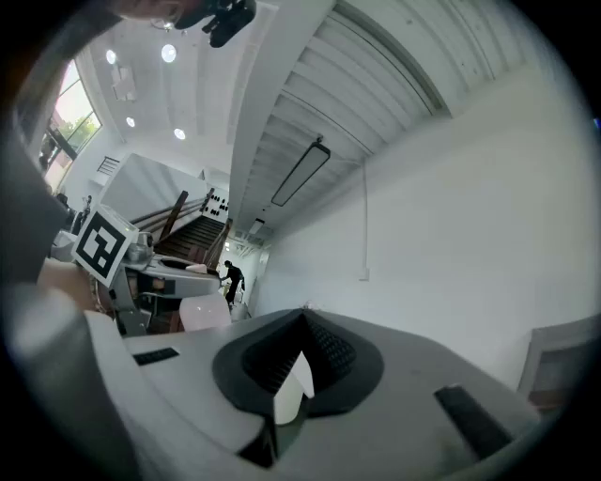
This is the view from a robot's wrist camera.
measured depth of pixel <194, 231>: 142 inches
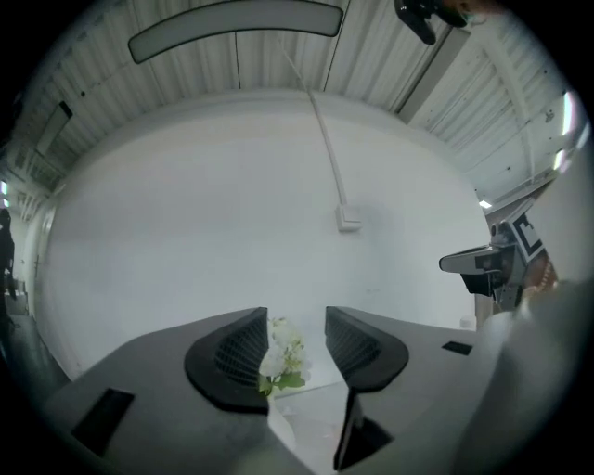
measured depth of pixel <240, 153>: 22 inches
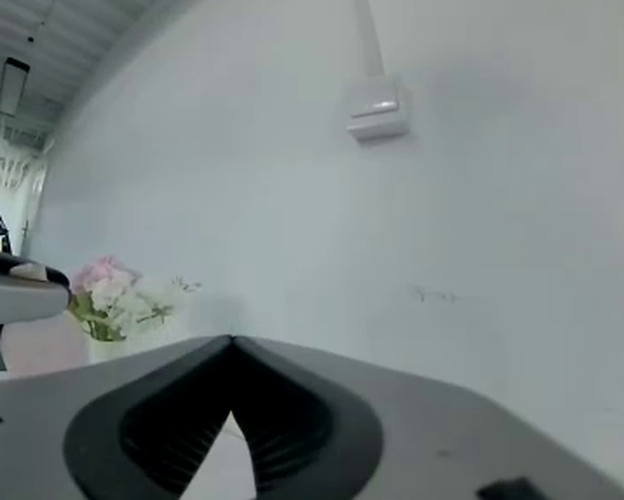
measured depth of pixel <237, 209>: 20 inches
